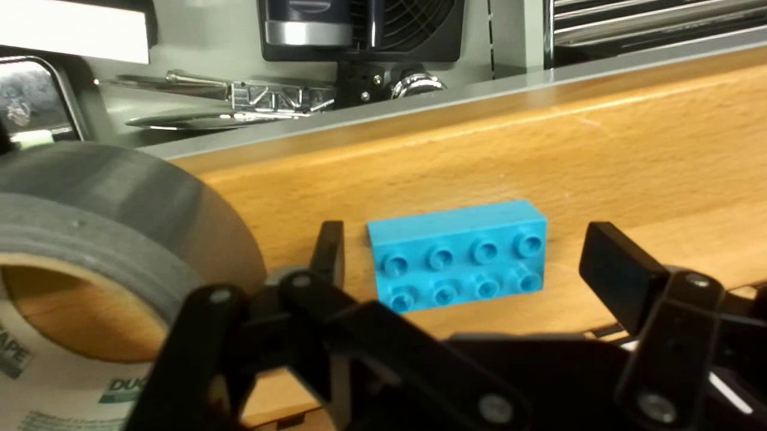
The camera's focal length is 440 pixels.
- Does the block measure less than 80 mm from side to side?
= yes
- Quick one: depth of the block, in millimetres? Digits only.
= 160
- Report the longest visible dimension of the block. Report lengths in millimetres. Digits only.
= 63
